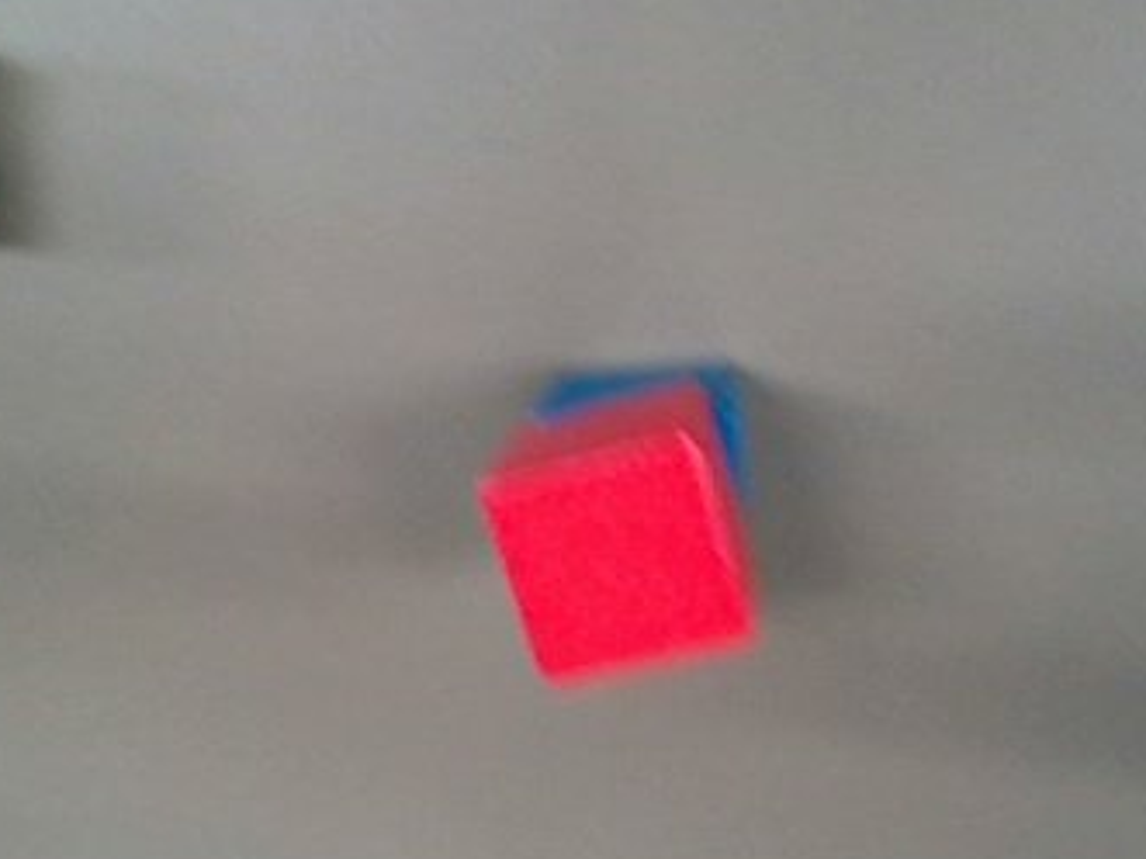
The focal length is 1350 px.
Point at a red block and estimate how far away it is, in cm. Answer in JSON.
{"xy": [611, 503], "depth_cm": 29.3}
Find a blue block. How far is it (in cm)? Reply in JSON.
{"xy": [579, 386], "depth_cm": 37.2}
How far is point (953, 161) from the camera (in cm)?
34.4
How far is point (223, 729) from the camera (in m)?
0.436
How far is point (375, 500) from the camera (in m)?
0.402
